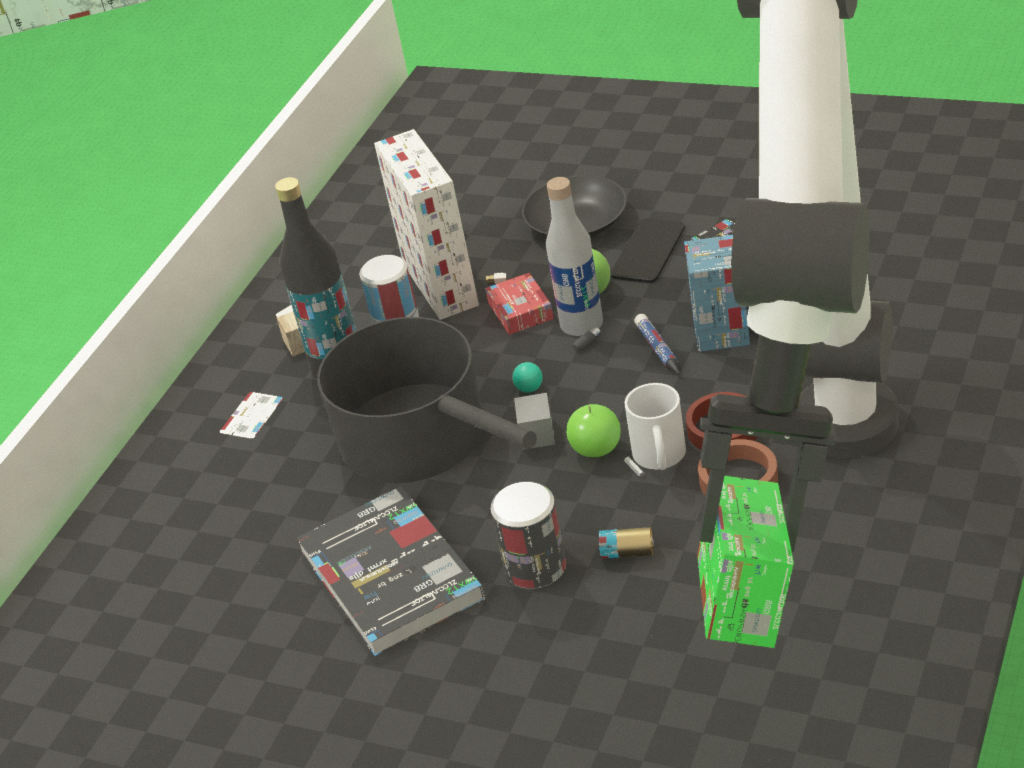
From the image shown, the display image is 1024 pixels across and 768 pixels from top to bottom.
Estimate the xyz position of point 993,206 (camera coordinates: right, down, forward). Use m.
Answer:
(0.680, -0.251, 2.589)

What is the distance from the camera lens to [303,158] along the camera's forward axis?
289.3 cm

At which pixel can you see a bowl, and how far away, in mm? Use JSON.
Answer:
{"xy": [589, 203], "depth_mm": 2743}

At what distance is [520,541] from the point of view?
6.894 feet

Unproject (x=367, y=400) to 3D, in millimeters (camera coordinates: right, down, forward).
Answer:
(-194, 22, 2466)

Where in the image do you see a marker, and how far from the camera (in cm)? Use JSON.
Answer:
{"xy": [657, 342], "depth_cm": 244.5}

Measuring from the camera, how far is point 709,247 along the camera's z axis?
2397mm

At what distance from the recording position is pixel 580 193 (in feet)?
9.033

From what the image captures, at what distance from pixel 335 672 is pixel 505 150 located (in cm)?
108.3

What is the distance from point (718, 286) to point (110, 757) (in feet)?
3.138

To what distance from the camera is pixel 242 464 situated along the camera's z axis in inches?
95.00

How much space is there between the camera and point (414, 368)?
2.461 m

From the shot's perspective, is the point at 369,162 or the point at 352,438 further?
the point at 369,162

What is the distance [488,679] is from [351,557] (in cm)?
25.7

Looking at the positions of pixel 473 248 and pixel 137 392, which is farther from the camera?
pixel 473 248

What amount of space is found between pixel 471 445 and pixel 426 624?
0.306 metres

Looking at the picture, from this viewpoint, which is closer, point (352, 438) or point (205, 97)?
point (352, 438)

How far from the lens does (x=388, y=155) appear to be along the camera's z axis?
8.332 feet

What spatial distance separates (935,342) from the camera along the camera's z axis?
238.3 centimetres
